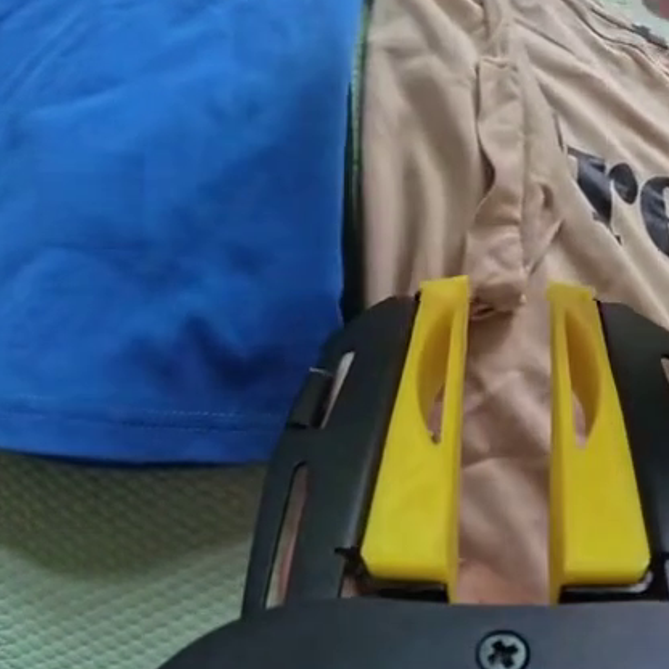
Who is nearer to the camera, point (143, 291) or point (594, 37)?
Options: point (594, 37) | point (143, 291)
point (143, 291)
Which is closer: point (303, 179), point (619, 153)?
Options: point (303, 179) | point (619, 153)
point (303, 179)
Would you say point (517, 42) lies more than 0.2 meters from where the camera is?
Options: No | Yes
Yes
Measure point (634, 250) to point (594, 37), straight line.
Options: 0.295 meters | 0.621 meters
0.295 meters
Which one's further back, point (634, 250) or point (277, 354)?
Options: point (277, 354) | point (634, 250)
point (634, 250)
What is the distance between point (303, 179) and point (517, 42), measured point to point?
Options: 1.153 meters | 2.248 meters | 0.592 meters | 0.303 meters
0.303 meters
